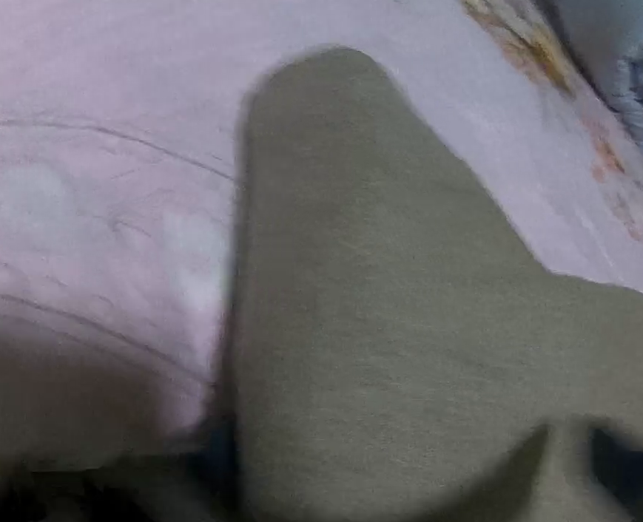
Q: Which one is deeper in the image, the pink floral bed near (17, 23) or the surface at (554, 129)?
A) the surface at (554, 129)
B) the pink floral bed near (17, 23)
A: A
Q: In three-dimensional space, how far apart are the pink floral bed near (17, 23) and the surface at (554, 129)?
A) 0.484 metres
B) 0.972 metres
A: A
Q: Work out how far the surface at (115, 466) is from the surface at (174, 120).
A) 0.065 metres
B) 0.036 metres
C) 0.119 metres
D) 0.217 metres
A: C
